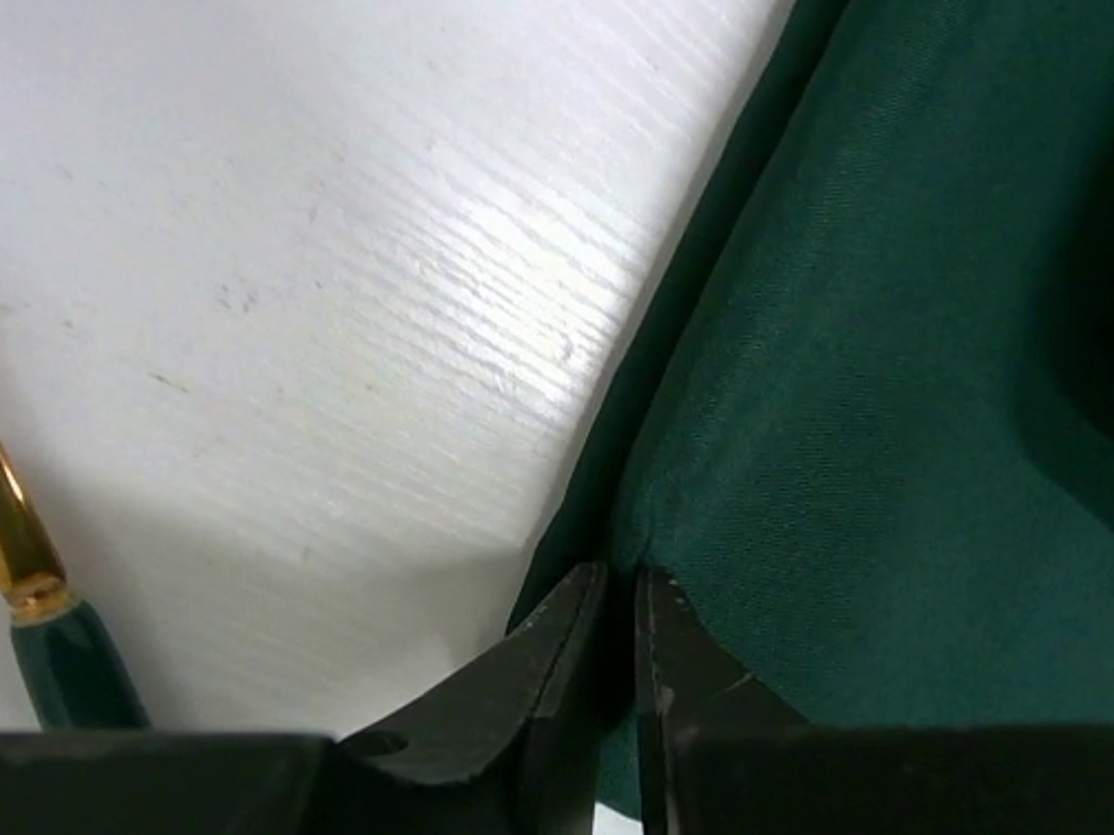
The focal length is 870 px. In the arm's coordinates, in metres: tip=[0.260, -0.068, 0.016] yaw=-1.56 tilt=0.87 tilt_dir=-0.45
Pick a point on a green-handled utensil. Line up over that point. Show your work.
Green-handled utensil: pixel (54, 654)
Going straight down, the gripper lands at: (632, 580)
Gap right in the image ≈ -0.083 m
Gap up in the image ≈ 0.000 m
Image right, in the arm's axes = (cos(yaw), sin(yaw)) = (cos(-1.56), sin(-1.56)) = (0.011, -1.000)
Image up, in the arm's axes = (-sin(yaw), cos(yaw)) = (1.000, 0.011)
Move = gap right × image right + gap up × image up = -0.083 × (0.011, -1.000) + 0.000 × (1.000, 0.011) = (-0.001, 0.083) m
New position = tip + move = (0.260, -0.068) + (-0.001, 0.083) = (0.259, 0.015) m
Distance to move = √((-0.001)² + 0.083²) = 0.083 m
Lined up already (within 0.02 m)? 0.083 ≥ 0.02, so no
